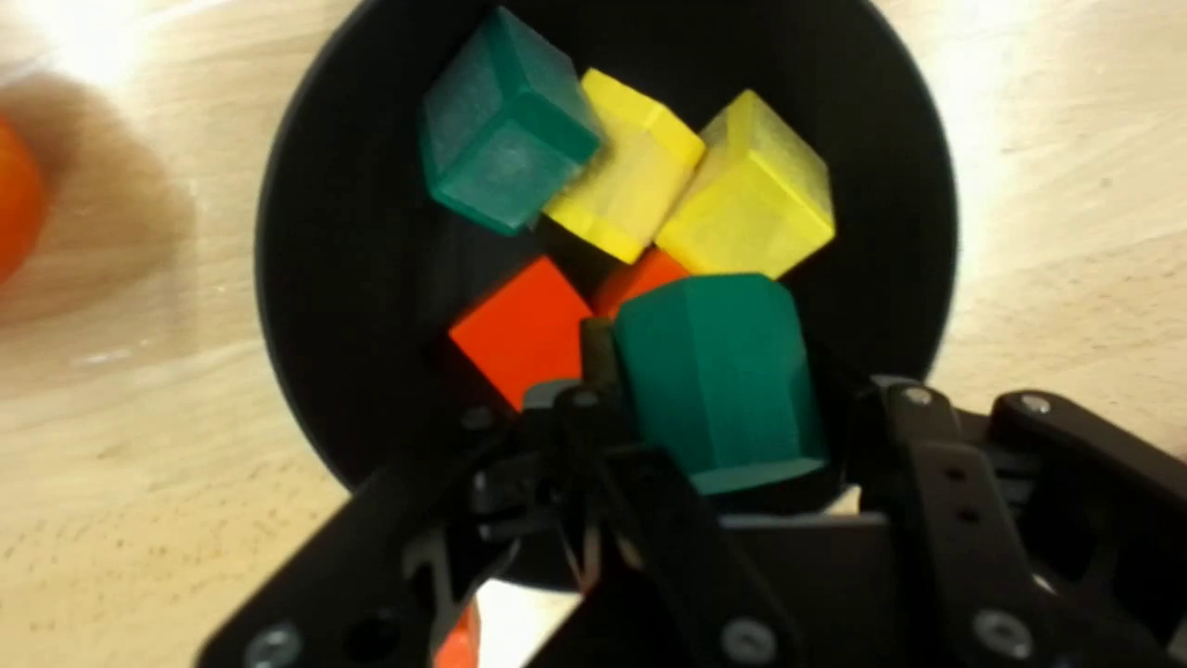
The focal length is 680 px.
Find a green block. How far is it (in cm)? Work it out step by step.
Position in the image: (728, 371)
Edge pixels: (694, 277), (746, 489)
Span in the image = √((746 − 694)² + (489 − 277)²) = 218 px
Physical span ≈ 4.6 cm
Distance from the camera = focal length × physical span / span in the image = 680 × 4.6 / 218 = 14.3 cm
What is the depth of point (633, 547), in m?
0.08
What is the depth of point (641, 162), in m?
0.18
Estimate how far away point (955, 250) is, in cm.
16.8
